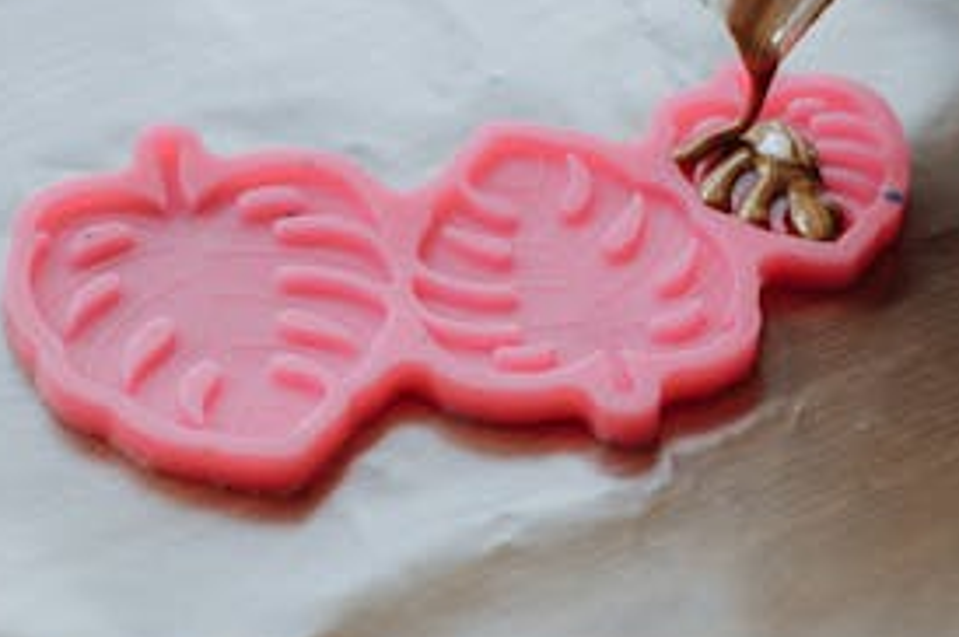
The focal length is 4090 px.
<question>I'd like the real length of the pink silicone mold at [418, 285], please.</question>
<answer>167 mm.</answer>
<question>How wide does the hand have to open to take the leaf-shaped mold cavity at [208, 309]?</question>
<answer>71 mm, roughly.</answer>
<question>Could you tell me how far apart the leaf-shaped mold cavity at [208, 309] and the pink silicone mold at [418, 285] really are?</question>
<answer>approx 39 mm</answer>
